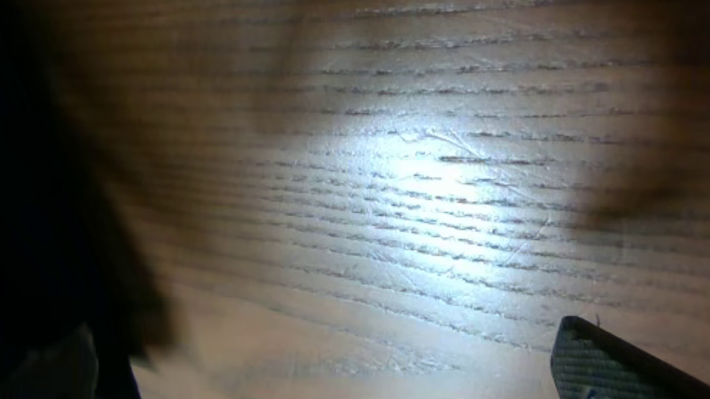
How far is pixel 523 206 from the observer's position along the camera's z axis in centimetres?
10.9

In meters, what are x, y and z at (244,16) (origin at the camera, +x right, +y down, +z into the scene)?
(-0.026, -0.042, 0.104)

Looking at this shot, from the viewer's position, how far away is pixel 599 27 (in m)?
0.085

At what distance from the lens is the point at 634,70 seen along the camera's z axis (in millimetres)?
87

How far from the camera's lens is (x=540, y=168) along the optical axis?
0.103 metres

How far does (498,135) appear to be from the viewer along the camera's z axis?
102mm

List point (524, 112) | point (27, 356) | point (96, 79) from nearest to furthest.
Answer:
point (27, 356), point (524, 112), point (96, 79)

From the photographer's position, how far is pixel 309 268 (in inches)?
5.56

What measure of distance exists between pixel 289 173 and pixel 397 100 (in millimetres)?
37

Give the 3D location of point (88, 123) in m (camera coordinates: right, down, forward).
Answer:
(-0.083, -0.023, 0.137)

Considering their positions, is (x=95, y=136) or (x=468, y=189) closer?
(x=468, y=189)

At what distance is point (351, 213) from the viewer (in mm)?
125

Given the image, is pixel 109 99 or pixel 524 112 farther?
pixel 109 99

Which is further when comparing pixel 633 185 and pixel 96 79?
pixel 96 79

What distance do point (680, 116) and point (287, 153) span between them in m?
0.084

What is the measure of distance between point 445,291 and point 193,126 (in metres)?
0.083

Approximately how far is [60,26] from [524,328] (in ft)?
0.495

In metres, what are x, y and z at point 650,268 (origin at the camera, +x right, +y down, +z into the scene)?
(0.065, 0.015, 0.108)

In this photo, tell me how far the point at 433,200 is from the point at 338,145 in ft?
0.088

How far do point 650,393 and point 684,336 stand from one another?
0.056 metres

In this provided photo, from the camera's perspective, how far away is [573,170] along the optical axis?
3.98 inches

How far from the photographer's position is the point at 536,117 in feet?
0.320

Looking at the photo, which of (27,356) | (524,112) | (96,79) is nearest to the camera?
(27,356)
